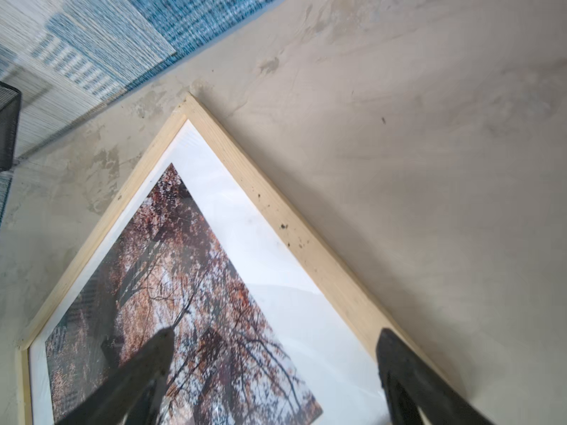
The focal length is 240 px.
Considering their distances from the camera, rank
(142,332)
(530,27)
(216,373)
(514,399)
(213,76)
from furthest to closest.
1. (213,76)
2. (142,332)
3. (216,373)
4. (530,27)
5. (514,399)

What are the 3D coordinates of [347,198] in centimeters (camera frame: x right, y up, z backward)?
(4.7, 1.0, -18.2)

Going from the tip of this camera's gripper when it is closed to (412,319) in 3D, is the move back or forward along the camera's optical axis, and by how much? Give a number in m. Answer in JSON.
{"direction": "forward", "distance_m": 0.055}

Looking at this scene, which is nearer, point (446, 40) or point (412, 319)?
point (412, 319)

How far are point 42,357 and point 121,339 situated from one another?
194 millimetres

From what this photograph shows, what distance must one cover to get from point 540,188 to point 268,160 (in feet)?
0.591

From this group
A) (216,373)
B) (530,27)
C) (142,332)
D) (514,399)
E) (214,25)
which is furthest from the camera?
(214,25)

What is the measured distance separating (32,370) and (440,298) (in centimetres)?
53.8

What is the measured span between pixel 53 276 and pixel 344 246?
0.465 m

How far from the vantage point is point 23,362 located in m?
0.351

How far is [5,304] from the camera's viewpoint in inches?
17.22

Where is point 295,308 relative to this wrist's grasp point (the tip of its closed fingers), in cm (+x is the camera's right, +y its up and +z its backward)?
(1.3, -1.9, -8.7)

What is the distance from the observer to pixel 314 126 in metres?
0.206

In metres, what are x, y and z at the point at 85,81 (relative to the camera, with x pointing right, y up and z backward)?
(-0.334, 0.207, -0.388)

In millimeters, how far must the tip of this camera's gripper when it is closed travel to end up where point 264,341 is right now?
105

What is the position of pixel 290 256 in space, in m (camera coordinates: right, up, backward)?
(0.005, -0.033, -0.191)

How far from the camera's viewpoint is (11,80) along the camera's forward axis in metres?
0.379

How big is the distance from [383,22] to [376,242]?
16.8 cm

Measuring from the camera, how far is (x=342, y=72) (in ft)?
0.668

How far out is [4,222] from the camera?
0.532 meters

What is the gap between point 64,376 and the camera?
0.997 feet

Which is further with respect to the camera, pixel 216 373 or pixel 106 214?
pixel 106 214

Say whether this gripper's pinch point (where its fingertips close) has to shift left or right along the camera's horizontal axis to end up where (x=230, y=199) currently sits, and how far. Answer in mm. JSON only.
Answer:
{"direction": "left", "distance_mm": 47}

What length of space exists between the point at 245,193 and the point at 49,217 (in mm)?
441

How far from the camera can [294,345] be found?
0.582 ft

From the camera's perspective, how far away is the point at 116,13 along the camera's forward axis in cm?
29.7
